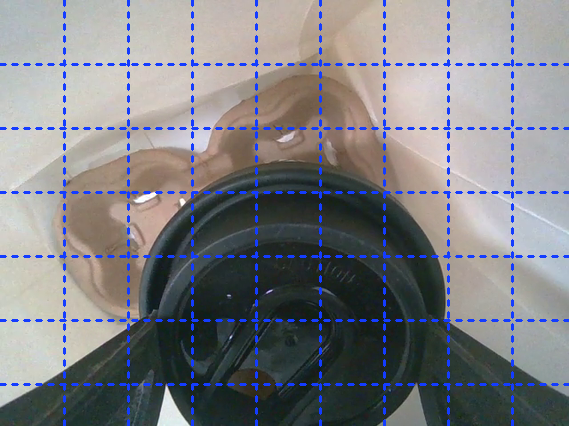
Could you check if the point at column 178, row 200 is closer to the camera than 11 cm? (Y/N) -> N.
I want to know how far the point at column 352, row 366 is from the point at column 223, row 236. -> Looks like 3.7 cm.
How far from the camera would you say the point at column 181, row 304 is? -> The point at column 181, row 304 sits about 8.3 cm away.
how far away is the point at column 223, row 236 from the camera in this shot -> Roughly 7.8 cm from the viewpoint.
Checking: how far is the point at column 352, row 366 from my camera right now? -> I'd say 6.4 cm.
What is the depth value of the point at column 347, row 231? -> Estimated at 7.7 cm.
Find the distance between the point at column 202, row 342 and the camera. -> It's roughly 8.8 cm from the lens.
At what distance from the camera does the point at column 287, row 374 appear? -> Somewhere near 8.9 cm.
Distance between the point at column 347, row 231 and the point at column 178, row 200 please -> About 15.7 cm, straight-line.
